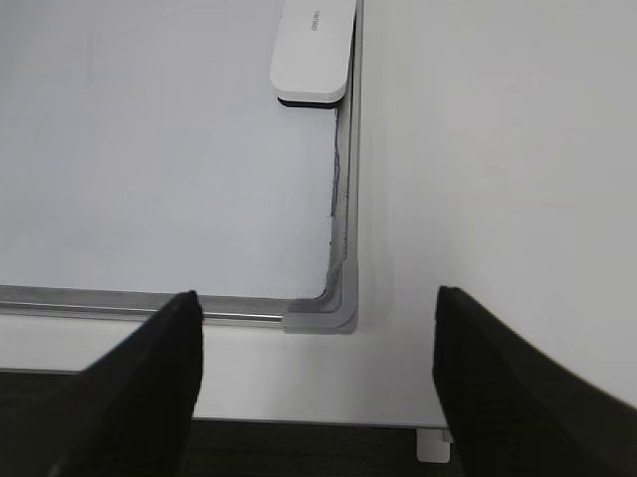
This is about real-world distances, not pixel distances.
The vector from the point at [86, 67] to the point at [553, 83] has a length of 15.6 inches.
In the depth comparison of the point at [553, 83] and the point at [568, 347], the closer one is the point at [568, 347].
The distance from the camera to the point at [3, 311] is 12.9 inches.
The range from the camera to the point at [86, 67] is 16.8 inches.
